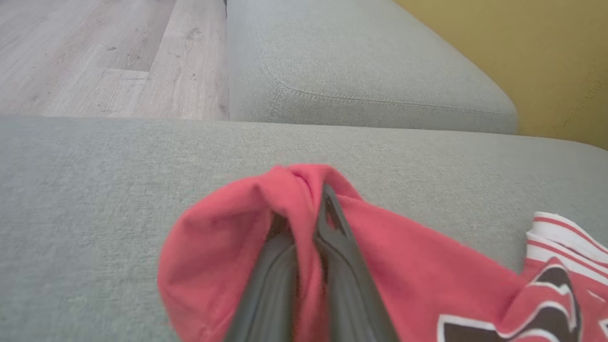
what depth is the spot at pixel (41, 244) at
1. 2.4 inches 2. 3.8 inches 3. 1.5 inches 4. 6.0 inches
4
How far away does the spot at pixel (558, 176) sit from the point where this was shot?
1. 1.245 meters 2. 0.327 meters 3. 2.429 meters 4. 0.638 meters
2
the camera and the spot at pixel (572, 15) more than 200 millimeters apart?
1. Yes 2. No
1
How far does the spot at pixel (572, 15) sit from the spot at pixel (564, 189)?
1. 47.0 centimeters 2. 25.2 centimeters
1
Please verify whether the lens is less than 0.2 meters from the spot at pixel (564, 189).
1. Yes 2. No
2
